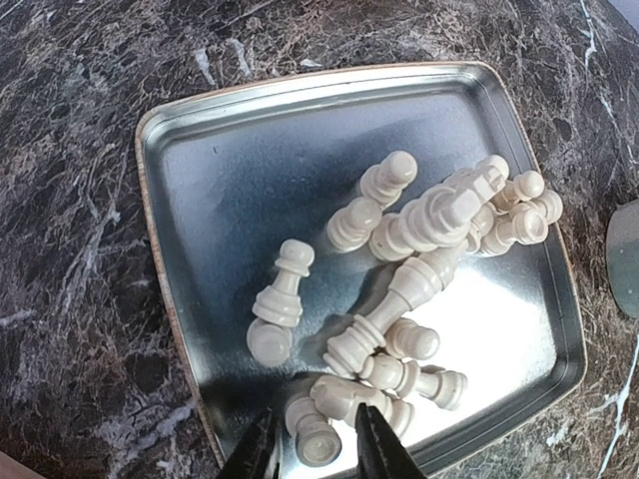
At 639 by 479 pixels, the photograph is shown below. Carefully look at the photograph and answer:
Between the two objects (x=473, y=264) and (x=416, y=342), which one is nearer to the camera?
(x=416, y=342)

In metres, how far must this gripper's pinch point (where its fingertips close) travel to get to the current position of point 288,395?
0.027

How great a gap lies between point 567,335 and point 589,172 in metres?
0.102

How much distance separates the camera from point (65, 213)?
11.5 centimetres

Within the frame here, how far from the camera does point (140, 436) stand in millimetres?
106

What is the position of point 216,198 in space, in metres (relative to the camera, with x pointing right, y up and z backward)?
(-0.035, 0.016, -0.125)

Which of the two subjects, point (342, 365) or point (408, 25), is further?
point (408, 25)

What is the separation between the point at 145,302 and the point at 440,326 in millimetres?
115

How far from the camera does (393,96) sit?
14.1 centimetres

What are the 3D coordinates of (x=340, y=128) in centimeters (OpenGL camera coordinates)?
(1.2, 4.6, -13.6)

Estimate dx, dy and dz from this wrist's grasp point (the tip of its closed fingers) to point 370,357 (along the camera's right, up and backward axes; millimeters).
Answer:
(19, 13, -22)

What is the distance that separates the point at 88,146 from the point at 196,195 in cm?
5.6

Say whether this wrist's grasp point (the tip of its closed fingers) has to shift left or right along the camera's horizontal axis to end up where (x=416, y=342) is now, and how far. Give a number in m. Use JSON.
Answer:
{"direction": "right", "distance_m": 0.034}

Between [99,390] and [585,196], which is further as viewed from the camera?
[585,196]

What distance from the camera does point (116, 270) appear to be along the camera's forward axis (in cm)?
11.6

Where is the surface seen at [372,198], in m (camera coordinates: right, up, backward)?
(0.023, 0.016, -0.127)

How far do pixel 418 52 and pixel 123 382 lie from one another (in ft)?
0.660

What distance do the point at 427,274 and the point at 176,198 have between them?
96 mm

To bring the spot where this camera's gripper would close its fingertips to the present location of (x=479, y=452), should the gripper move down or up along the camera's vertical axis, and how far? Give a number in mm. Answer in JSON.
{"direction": "down", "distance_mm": 44}

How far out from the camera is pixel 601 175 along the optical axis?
0.161m

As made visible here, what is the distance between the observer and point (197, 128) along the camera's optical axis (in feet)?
0.411

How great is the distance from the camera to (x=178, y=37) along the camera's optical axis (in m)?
0.134

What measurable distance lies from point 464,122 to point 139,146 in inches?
5.63

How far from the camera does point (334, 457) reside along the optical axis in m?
0.086

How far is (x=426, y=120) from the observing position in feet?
0.472
